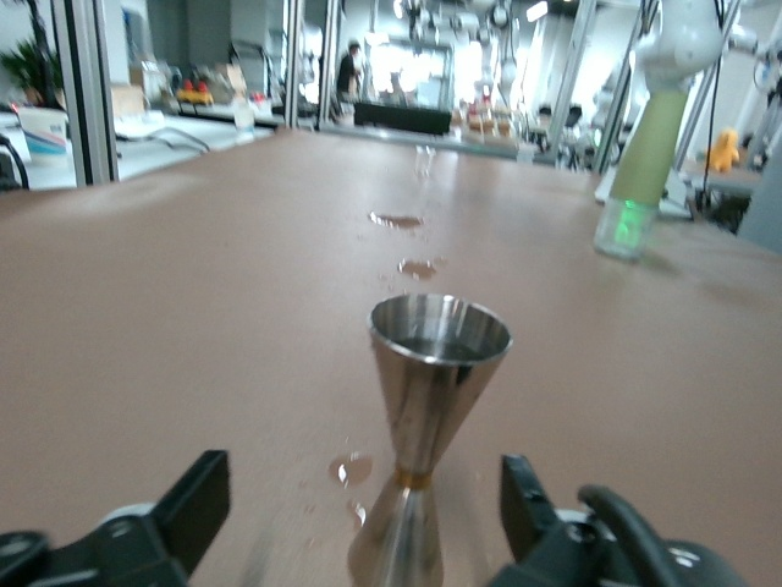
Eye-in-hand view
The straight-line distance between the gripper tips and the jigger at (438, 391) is 43 mm.
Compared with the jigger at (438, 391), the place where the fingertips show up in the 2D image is lower.
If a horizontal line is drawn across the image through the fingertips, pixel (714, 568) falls below it.
